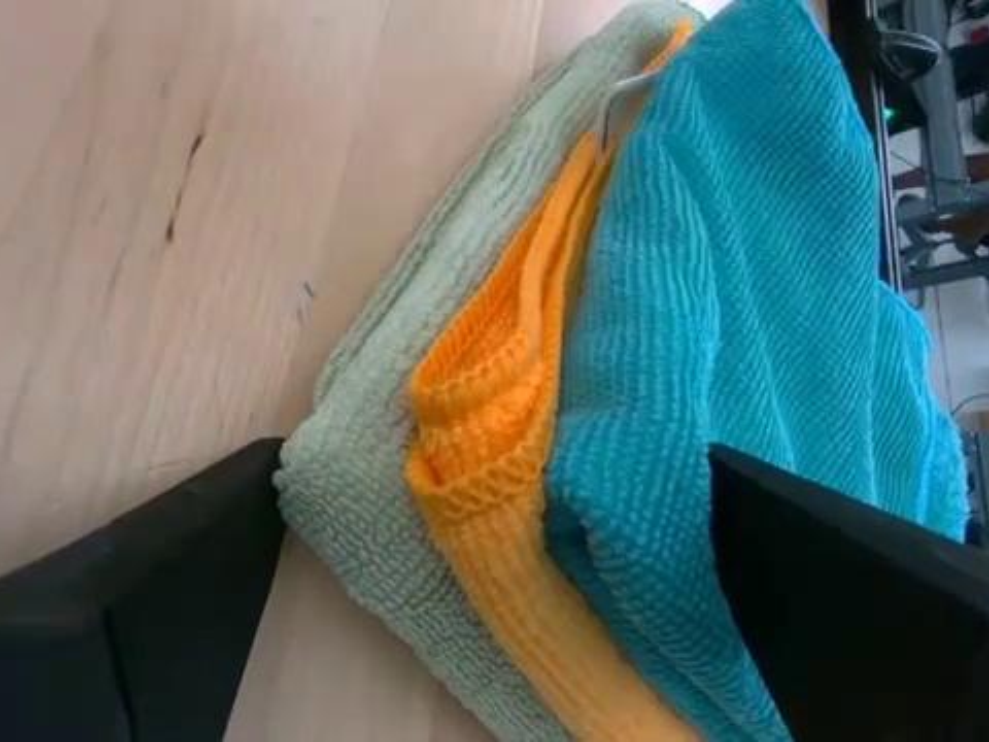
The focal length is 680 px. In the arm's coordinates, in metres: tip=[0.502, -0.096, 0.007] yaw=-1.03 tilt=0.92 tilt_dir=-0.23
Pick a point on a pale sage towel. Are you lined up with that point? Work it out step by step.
Pale sage towel: pixel (353, 479)
Where the gripper would land if lowered vertically: (478, 486)
Offset right in the picture ≈ -0.022 m
Offset up in the picture ≈ -0.001 m
Picture right, in the arm's axes = (cos(yaw), sin(yaw)) = (cos(-1.03), sin(-1.03)) = (0.515, -0.857)
Picture up, in the arm's axes = (-sin(yaw), cos(yaw)) = (0.857, 0.515)
Move = offset right × picture right + offset up × picture up = -0.022 × (0.515, -0.857) + (-0.001) × (0.857, 0.515) = (-0.012, 0.018) m
Goal = tip + move = (0.502, -0.096) + (-0.012, 0.018) = (0.490, -0.078) m
Length of the move = √((-0.012)² + 0.018²) = 0.022 m
Lined up (within 0.02 m)? 0.022 ≥ 0.02, so no
